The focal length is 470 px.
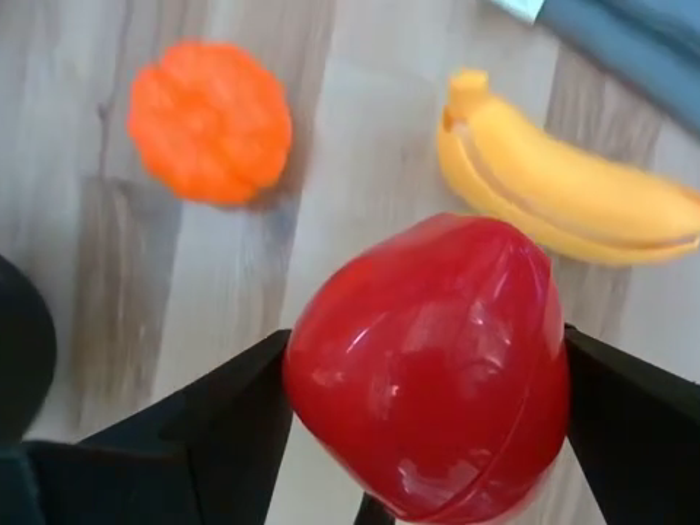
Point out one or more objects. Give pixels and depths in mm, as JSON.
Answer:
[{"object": "red fruit", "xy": [425, 387], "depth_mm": 72}]

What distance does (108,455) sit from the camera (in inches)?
1.83

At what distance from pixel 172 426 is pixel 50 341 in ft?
0.43

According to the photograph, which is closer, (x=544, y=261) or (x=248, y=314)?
(x=544, y=261)

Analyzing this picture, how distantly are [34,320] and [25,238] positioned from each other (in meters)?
0.04

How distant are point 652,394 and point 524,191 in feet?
0.30

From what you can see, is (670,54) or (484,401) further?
(670,54)

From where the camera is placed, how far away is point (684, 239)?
14.3 centimetres

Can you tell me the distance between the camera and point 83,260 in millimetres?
185

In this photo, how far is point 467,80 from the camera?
0.459ft

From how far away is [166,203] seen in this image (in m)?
0.18

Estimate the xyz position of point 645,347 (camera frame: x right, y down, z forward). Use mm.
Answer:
(119, 34, 182)

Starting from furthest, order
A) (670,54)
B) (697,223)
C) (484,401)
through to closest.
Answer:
(670,54) → (697,223) → (484,401)

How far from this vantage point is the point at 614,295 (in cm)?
18.1

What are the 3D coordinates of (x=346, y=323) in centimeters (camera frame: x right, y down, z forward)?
(0.0, 1.0, 7.8)

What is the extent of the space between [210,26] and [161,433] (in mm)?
165

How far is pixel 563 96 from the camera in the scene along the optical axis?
7.04 inches

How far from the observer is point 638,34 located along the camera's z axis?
0.17 meters
